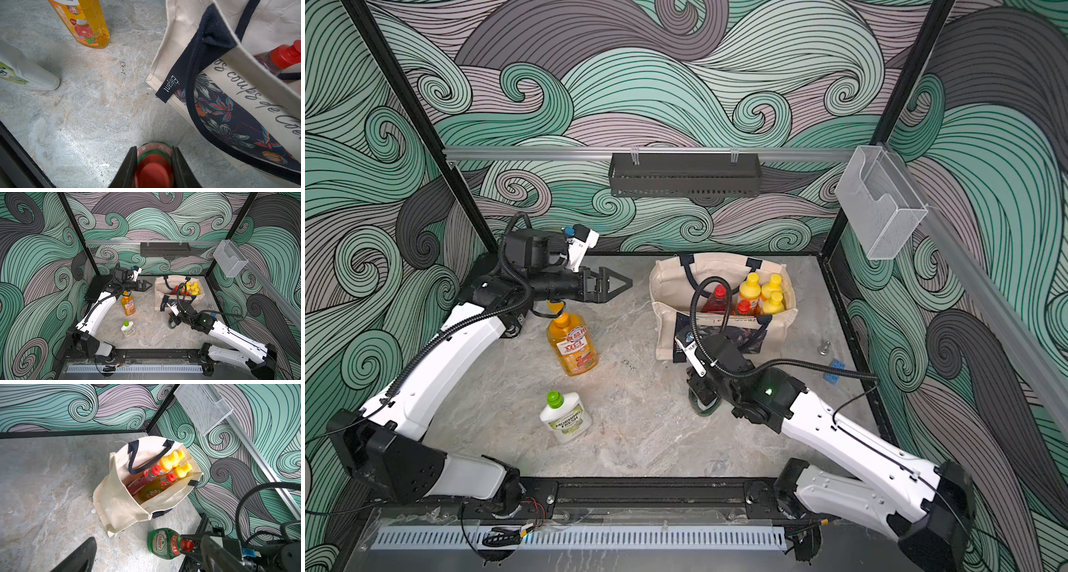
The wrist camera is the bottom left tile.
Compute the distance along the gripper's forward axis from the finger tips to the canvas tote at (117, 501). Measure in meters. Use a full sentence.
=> Only counting the approach direction, the canvas tote at (117, 501) is forward of the fingertip plane by 0.135 meters.
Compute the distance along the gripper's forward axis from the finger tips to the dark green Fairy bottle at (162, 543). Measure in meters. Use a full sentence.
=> Only counting the approach direction, the dark green Fairy bottle at (162, 543) is forward of the fingertip plane by 0.168 meters.
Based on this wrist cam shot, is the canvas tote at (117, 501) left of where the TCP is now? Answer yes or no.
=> Yes.
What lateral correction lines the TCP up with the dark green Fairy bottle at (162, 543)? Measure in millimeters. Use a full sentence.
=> To line the gripper up with the dark green Fairy bottle at (162, 543), it needs to move 50 millimeters right.
